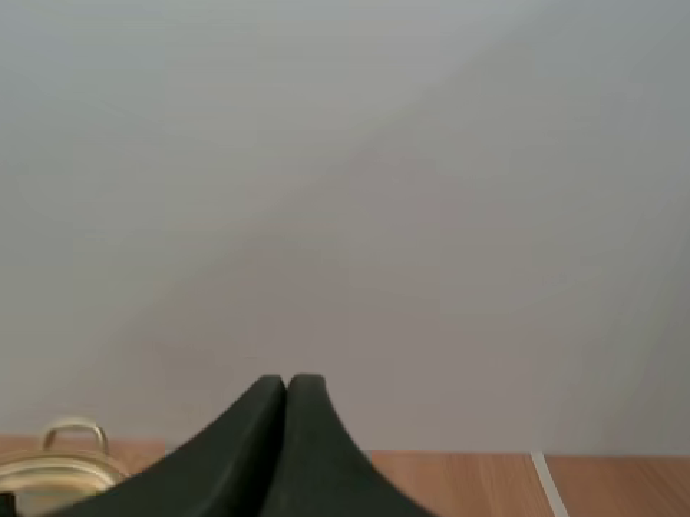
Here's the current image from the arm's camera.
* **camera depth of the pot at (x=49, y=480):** 420 millimetres
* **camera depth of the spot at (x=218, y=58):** 448 millimetres
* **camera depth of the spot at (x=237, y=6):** 434 millimetres
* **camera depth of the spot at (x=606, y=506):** 482 millimetres
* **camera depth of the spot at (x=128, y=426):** 574 millimetres
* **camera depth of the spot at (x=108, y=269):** 517 millimetres
